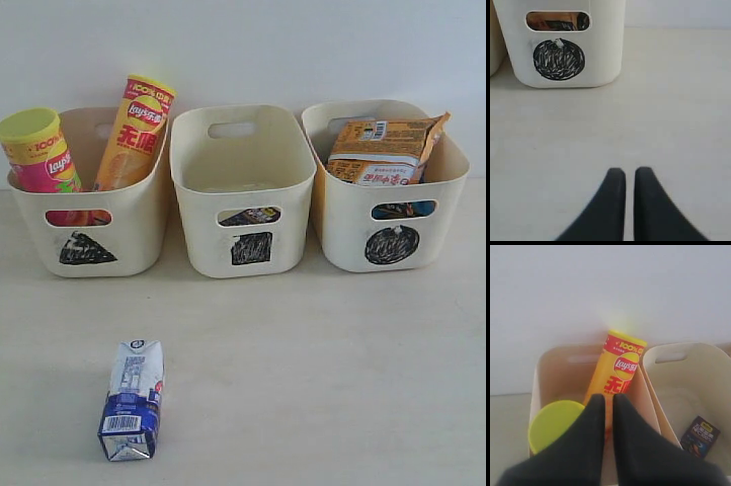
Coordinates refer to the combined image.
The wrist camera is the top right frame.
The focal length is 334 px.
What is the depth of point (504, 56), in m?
0.539
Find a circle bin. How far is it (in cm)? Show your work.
Pixel: (602, 34)
Endpoints: (499, 20), (624, 20)
Size in pixels = 624 - 499 = 125 px
True size ≈ 15.6 cm
Depth = focal length × true size / size in pixels = 334 × 15.6 / 125 = 41.7 cm
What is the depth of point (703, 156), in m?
0.380
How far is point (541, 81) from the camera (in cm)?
46.8
